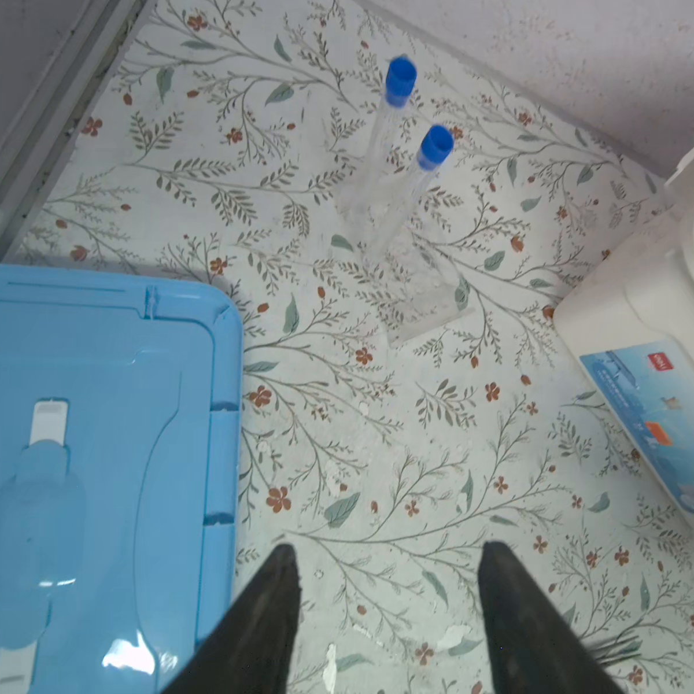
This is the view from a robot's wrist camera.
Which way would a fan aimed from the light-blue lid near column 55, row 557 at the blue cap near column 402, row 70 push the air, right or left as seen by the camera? Right.
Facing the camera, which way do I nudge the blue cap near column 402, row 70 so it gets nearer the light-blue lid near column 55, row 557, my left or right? Right.
